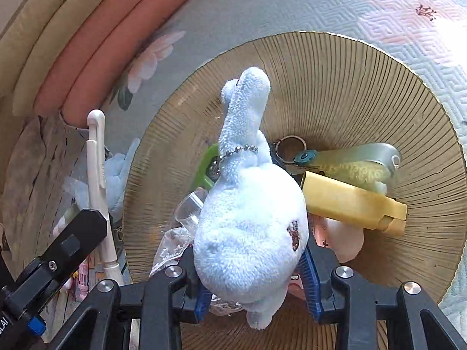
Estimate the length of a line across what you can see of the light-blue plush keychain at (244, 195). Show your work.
Real size ~ 3.8 cm
Edges: (210, 189), (305, 208)
Apparent size = sqrt((305 - 210)**2 + (208 - 189)**2) = 97 px
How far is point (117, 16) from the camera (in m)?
0.383
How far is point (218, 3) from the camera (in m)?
0.388
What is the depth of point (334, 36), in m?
0.151
